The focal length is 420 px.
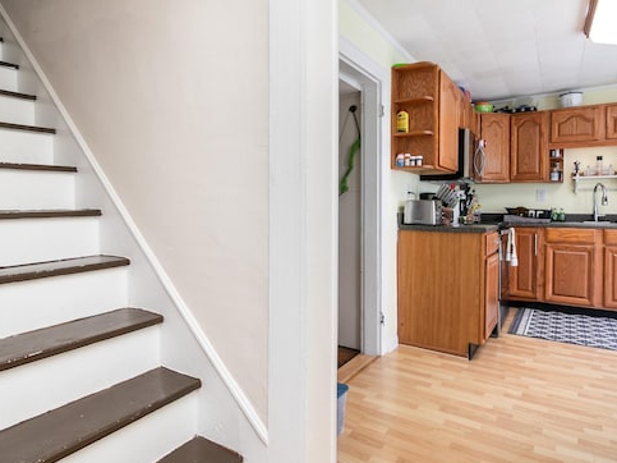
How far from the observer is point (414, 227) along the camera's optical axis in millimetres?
3284

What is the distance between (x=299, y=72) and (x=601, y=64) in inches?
154

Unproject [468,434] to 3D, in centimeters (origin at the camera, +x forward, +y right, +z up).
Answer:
(204, 77, -98)

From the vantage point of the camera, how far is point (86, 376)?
4.11 feet

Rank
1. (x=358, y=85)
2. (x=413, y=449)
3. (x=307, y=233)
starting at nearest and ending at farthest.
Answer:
(x=307, y=233) → (x=413, y=449) → (x=358, y=85)

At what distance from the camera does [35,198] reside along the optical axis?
1.65 meters

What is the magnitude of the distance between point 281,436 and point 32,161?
1.57 meters

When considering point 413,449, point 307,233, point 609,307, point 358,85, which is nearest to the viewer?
point 307,233

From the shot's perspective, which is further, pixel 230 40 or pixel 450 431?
pixel 450 431

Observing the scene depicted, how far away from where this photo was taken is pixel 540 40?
3.28 metres

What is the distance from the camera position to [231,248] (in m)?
1.30

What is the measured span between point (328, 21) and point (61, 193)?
4.22 feet

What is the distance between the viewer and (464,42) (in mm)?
3309

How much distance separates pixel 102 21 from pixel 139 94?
0.39m

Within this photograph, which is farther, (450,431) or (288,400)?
(450,431)

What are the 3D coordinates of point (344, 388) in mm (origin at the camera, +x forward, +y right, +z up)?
(1871, 159, -701)

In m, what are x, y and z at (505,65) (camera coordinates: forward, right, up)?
(3.85, 1.76, 1.48)

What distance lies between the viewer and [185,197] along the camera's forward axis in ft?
4.62

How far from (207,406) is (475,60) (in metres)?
3.57

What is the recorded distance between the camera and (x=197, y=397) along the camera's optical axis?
1.37 m

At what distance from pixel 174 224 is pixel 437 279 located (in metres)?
2.29

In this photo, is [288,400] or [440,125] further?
[440,125]

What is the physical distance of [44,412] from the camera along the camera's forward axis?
114 centimetres
